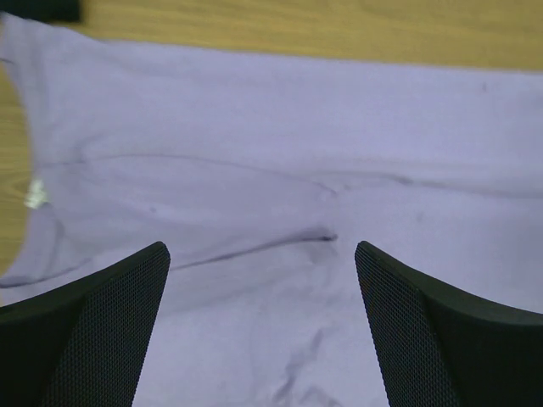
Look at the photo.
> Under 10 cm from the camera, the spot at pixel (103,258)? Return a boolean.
False
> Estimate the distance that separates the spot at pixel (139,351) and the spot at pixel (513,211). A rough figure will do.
Around 37 cm.
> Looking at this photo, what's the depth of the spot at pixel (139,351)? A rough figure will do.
Maybe 12 cm.
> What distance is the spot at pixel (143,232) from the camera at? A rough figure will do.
About 27 cm from the camera.
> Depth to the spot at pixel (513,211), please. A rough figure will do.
Approximately 34 cm.
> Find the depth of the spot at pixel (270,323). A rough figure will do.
30 cm from the camera.
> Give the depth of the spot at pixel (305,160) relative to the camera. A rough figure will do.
Somewhere near 29 cm.
